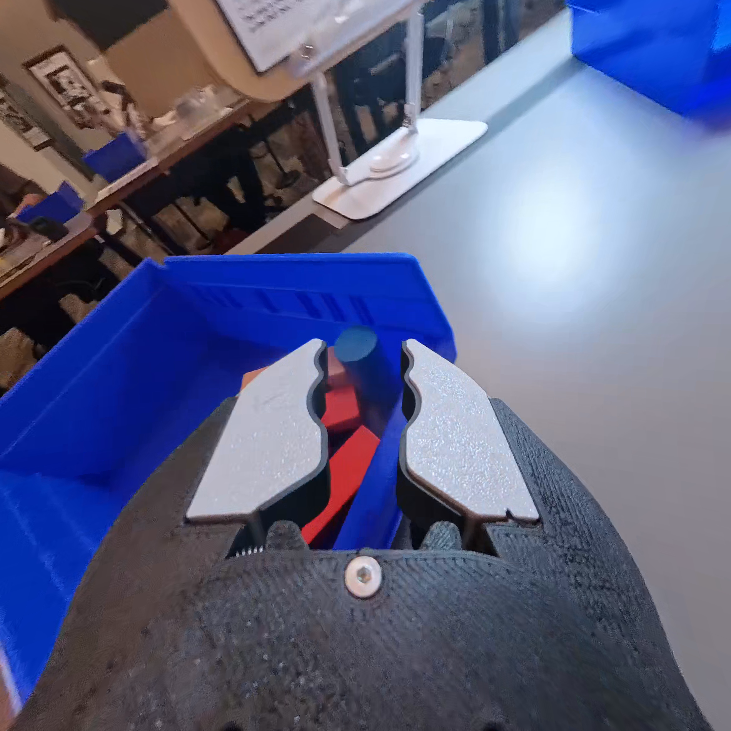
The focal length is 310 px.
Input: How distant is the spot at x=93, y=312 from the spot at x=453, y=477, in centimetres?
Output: 34 cm
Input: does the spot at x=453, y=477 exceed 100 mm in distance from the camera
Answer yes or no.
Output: no
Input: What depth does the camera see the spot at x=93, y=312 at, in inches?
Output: 11 in
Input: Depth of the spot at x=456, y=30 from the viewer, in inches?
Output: 104 in
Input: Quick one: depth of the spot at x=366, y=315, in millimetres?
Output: 205 mm
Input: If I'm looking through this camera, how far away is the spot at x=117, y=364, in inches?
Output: 11 in
